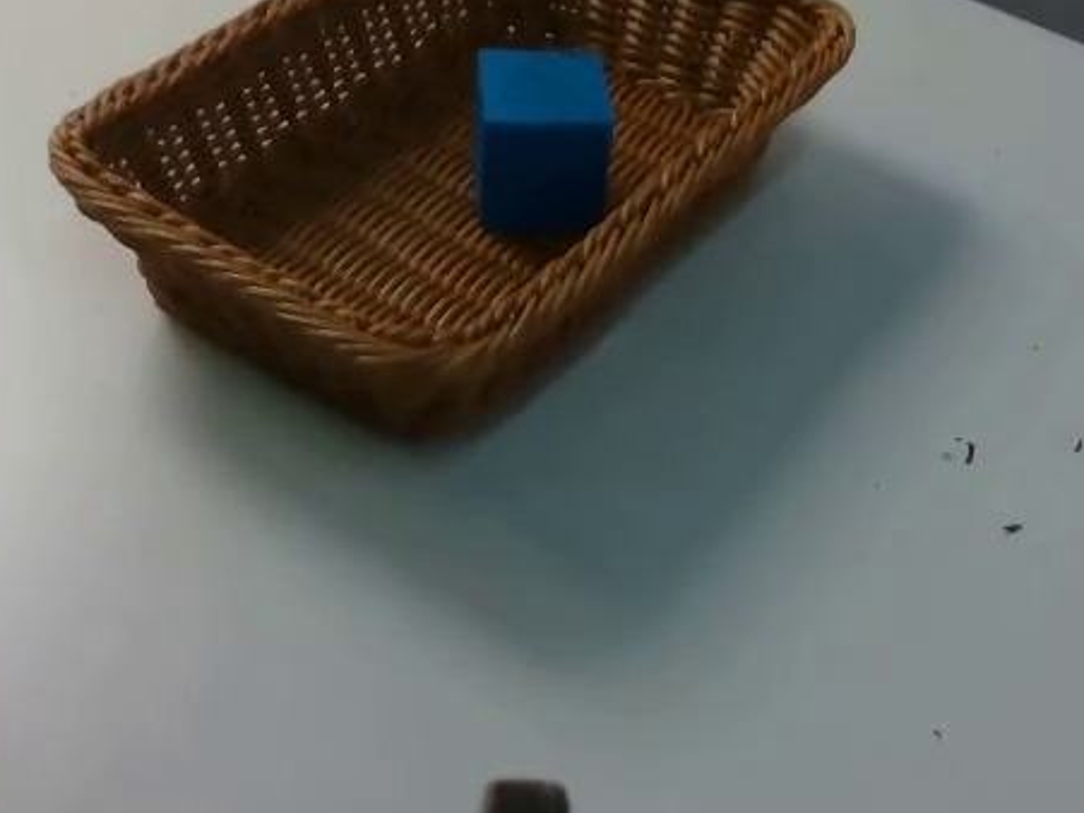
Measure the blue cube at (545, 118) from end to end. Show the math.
True size ≈ 6.9 cm
Edges: (545, 51), (545, 232)
Size in the image = 232 − 51 = 181 px
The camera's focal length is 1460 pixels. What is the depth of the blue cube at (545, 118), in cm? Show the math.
Depth = focal length × true size ÷ size in the image = 1460 × 6.9 ÷ 181 = 55.7 cm
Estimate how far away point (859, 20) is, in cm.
73.5
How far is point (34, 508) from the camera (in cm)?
49.4
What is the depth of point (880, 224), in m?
0.626
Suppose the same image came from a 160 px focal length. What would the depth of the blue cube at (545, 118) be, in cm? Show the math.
Depth = focal length × true size ÷ size in the image = 160 × 6.9 ÷ 181 = 6.1 cm
